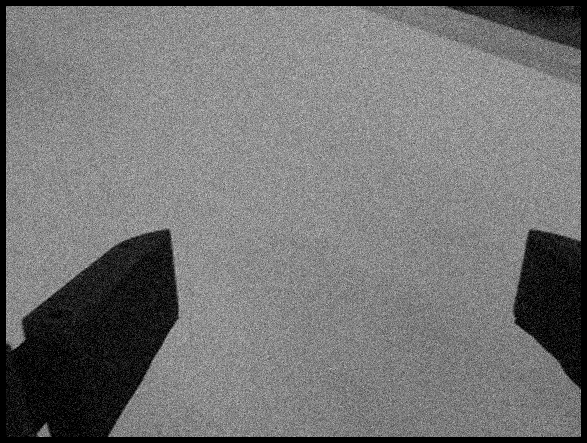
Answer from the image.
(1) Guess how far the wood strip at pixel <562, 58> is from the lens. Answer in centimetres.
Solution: It's roughly 33.9 cm from the lens.
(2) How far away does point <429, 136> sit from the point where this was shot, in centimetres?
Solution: It's about 26.6 cm away.
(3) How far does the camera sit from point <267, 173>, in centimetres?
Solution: 25.4 cm or so.
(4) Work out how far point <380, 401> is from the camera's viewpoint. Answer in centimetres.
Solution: It's about 17.4 cm away.
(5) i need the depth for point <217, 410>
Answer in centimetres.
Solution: 17.7 cm or so.
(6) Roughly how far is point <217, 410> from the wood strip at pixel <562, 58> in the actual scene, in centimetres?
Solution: Looks like 39.7 cm.
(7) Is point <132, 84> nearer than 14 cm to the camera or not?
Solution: No.
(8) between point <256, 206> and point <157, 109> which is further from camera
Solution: That would be point <157, 109>.
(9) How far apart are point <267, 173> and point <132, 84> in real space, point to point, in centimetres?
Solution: Roughly 14.6 cm.
